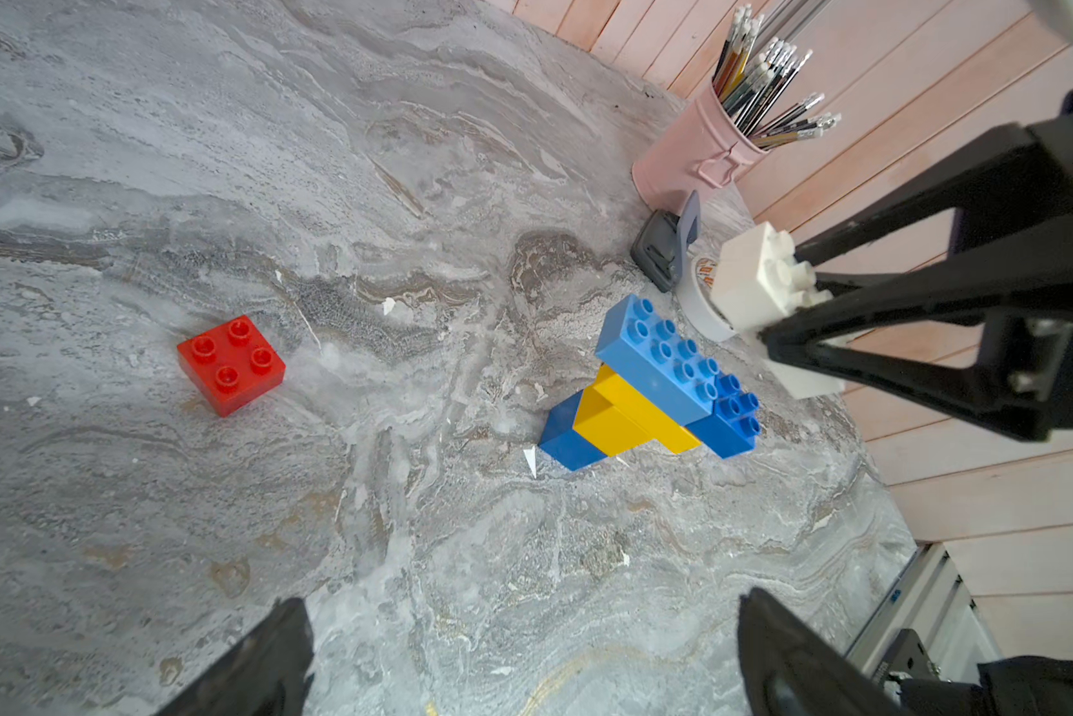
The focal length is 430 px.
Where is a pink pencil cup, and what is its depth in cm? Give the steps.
Pixel: (701, 154)
Edges: (666, 130), (717, 191)
Size in the image = √((717 - 666)² + (191 - 130)²) = 80 px
Actual size ≈ 8.1 cm
Depth = focal length · actual size / size in the image = 430 · 8.1 / 80 = 43.5 cm
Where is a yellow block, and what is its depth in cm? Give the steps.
Pixel: (611, 385)
Edges: (597, 376), (688, 449)
Size in the image = √((688 - 597)² + (449 - 376)²) = 117 px
Actual size ≈ 6.3 cm
Depth = focal length · actual size / size in the image = 430 · 6.3 / 117 = 23.2 cm
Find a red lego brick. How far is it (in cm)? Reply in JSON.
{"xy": [232, 364], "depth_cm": 19.9}
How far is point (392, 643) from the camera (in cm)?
20.6
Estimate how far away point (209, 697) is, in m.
0.067
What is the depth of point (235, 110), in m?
0.270
